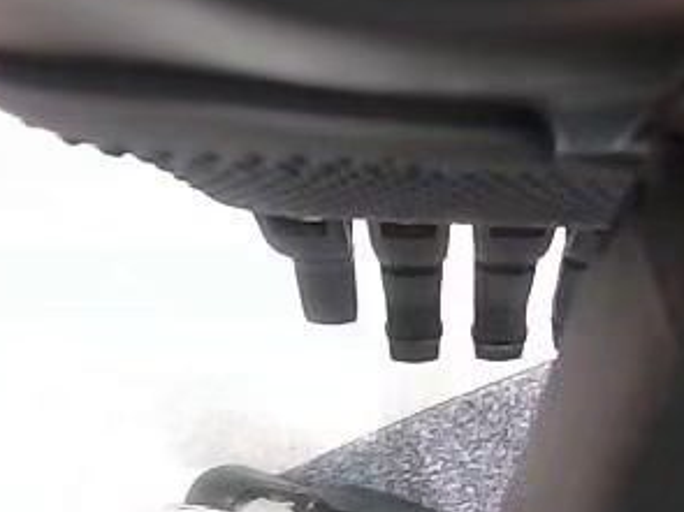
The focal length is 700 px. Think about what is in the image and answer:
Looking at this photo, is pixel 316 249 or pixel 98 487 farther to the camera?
pixel 98 487

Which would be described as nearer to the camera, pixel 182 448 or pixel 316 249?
pixel 316 249

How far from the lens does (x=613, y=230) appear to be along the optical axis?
0.230ft

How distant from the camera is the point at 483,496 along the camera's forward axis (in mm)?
515

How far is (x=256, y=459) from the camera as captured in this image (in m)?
0.529

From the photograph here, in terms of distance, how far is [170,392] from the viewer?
1.786 feet

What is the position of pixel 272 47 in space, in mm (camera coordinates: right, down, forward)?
(-5, -16, 61)

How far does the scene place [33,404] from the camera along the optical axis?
54.6 cm

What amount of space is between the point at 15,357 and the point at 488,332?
47.0 centimetres

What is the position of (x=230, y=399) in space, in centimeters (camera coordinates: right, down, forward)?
(-8.3, 11.0, 54.1)

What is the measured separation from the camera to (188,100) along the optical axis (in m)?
0.067

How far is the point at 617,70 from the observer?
0.058 metres

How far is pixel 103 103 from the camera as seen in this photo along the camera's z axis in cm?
7.0

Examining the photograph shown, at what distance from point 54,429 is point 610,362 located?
543 millimetres

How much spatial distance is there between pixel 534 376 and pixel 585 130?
505 mm

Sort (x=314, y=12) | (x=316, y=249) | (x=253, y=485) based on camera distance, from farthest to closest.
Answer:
(x=253, y=485) > (x=316, y=249) > (x=314, y=12)

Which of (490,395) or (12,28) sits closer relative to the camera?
(12,28)

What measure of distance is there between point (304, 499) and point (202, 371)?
5.19 inches

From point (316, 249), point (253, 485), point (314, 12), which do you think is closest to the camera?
point (314, 12)

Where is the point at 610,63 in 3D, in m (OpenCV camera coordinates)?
(0.021, -0.015, 0.057)

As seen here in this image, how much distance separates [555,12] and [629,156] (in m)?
0.017

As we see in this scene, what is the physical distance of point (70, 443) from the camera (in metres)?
0.537
